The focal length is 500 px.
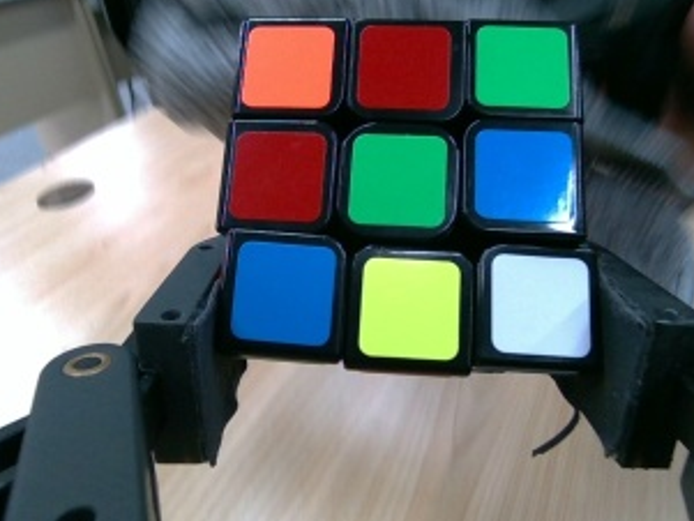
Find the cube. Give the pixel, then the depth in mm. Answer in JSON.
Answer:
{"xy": [409, 190], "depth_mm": 87}

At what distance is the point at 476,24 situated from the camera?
0.089 meters

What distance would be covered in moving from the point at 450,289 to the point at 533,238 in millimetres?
17

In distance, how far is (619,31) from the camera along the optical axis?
0.114 metres

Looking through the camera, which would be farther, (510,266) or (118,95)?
(118,95)

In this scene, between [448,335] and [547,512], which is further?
[547,512]

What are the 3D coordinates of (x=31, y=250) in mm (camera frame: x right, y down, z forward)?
(-238, -8, 373)

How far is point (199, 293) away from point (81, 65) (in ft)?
6.250

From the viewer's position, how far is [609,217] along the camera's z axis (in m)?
0.133

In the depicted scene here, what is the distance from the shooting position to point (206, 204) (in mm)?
409

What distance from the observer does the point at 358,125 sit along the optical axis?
92 mm

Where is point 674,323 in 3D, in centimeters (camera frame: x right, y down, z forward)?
(4.5, 0.9, 6.9)

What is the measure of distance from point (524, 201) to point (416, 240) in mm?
19

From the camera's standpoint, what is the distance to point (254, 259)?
86 millimetres

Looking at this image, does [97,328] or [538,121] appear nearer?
[538,121]

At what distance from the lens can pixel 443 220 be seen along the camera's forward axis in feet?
0.281

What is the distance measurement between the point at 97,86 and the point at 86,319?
5.575 feet

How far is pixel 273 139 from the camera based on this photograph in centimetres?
9.0
